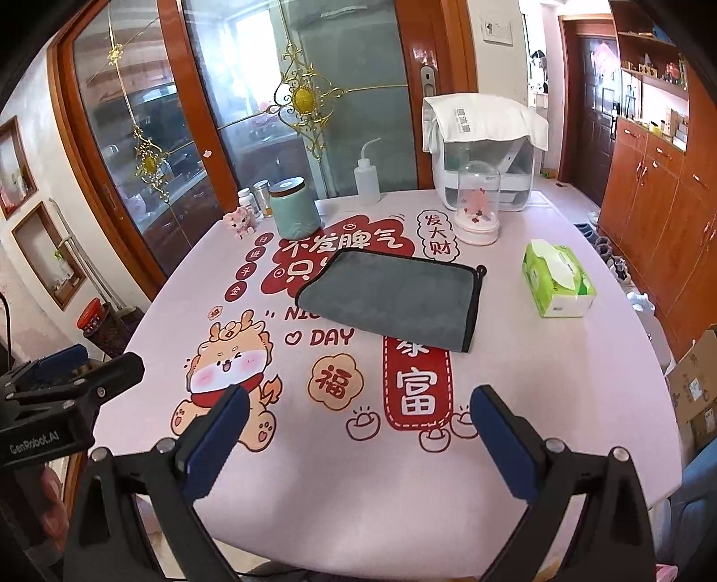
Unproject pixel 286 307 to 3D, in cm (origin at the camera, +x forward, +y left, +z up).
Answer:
(50.6, 13.7, 0.2)

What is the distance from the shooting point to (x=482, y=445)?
28.4cm

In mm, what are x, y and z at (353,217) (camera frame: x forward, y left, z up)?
(701, 15, 241)

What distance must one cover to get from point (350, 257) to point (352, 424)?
341 millimetres

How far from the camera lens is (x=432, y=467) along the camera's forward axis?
0.280m

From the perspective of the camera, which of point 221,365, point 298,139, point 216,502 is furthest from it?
point 298,139

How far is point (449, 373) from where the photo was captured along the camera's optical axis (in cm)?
36.2

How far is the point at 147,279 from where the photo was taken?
116.5 centimetres

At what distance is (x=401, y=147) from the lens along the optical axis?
2.364 feet

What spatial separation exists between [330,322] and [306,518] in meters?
0.312

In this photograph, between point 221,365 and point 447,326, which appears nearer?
point 447,326

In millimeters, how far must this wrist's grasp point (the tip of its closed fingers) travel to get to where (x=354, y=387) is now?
256

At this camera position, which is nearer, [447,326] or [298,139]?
[447,326]

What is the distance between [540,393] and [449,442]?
0.491 ft

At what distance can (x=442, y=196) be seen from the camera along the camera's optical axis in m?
0.638

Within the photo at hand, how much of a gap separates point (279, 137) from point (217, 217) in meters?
0.447

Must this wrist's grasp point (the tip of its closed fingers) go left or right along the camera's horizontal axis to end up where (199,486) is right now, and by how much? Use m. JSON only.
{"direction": "left", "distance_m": 0.051}

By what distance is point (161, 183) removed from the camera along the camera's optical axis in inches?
32.42

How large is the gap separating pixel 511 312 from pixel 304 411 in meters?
0.364

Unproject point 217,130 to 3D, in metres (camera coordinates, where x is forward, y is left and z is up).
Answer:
(0.665, 0.460, 0.577)

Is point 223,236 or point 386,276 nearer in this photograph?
point 386,276

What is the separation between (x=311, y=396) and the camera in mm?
373

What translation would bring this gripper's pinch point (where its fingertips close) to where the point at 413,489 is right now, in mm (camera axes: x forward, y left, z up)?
(136, -62, -176)

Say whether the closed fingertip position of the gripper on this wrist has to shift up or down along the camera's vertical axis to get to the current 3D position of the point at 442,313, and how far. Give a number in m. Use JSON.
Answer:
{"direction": "up", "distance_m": 0.029}

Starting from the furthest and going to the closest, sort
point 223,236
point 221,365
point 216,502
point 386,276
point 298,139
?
point 223,236 → point 298,139 → point 386,276 → point 221,365 → point 216,502

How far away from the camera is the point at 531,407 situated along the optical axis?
0.984 feet

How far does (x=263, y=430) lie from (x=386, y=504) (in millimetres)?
197
